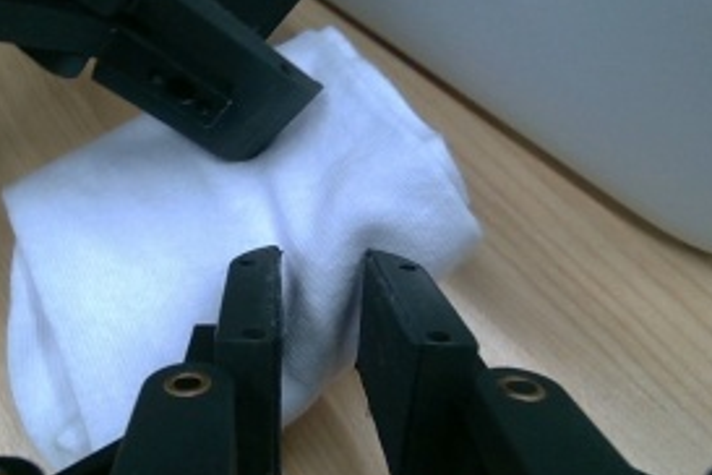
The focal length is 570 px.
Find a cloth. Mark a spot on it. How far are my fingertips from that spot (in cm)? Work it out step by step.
Where the fingertips would meet: at (320, 312), depth: about 11.2 cm
Cloth: at (136, 217), depth: about 13.8 cm
Ahead = object depth - fingertip depth = 13.8 - 11.2 = 2.6 cm
Right of the fingertips: about -4.2 cm
Down from the fingertips: about -2.1 cm
Total distance = sqrt(ahead^2 + right^2 + down^2) = sqrt(2.6^2 + (-4.2)^2 + (-2.1)^2) = 5.4 cm
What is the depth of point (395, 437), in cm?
8.1
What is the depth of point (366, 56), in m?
0.18
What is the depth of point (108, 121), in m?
0.17
